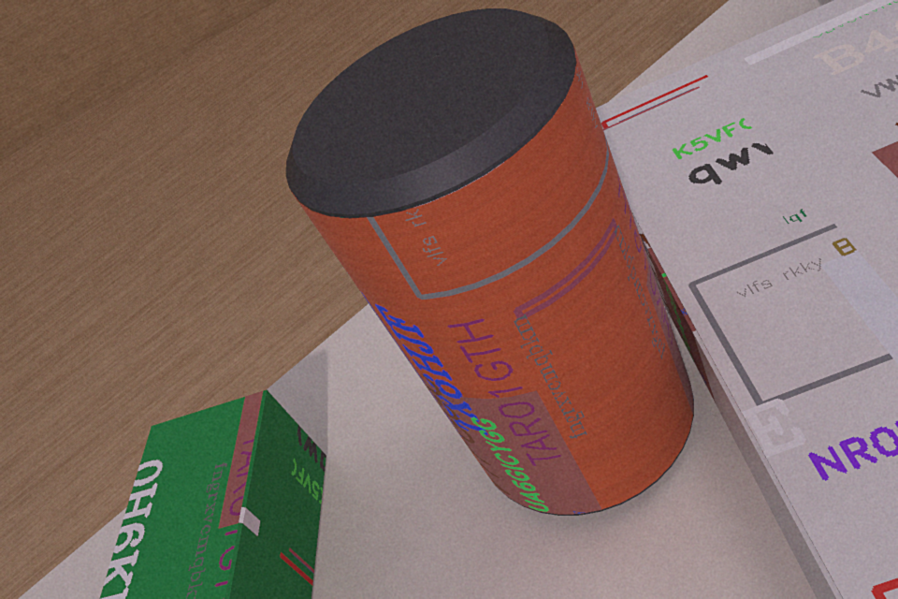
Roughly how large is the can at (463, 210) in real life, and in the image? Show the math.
True span ≈ 13.1 cm
Endpoints: (402, 32), (569, 514)
Span in pixels = √((569 − 402)² + (514 − 32)²) = 510 px
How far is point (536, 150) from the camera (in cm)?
15.2
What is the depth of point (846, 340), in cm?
19.3
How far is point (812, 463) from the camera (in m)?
0.176
